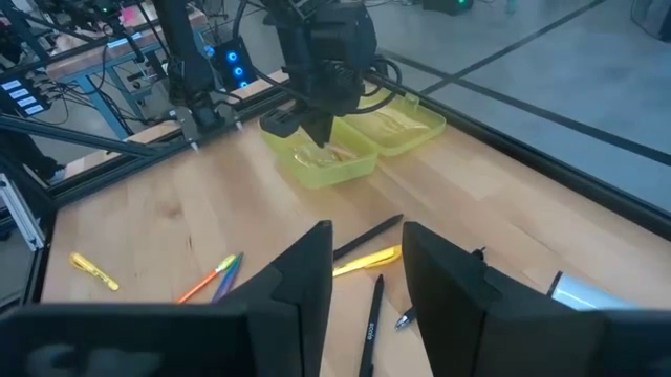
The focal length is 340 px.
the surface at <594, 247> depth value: 0.390 meters
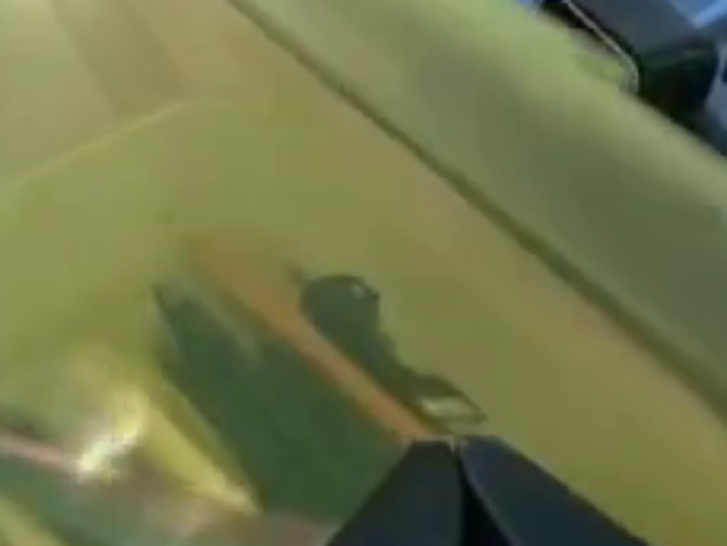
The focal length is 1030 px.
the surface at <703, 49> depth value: 0.269 meters
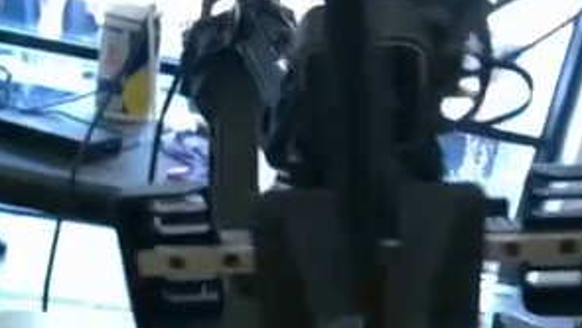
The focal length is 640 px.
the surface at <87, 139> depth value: 0.962 meters
